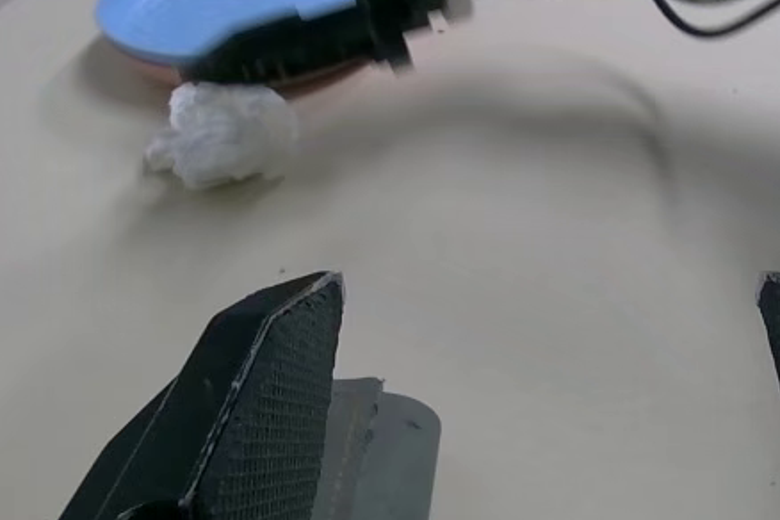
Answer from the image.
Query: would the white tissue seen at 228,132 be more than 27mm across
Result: yes
